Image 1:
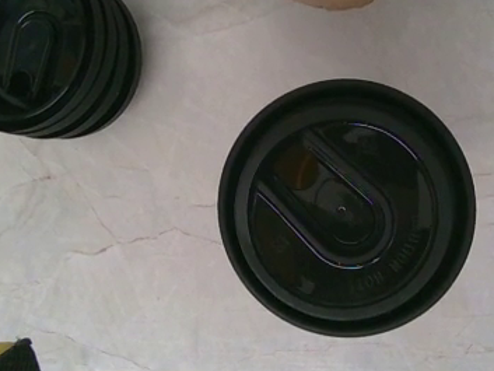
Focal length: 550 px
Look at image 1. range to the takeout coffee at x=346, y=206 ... 17.9 centimeters.
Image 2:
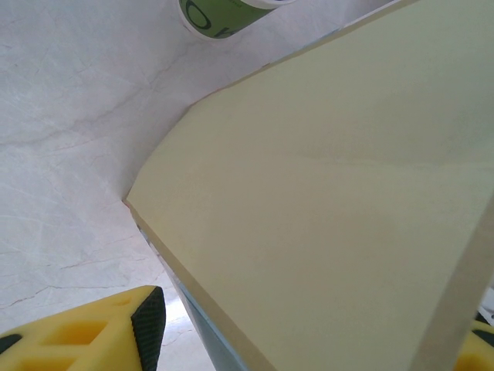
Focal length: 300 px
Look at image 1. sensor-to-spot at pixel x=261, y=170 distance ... 17.9 centimeters.
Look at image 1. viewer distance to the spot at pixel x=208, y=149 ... 31.3 centimeters.
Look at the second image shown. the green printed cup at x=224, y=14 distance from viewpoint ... 23.4 centimeters.
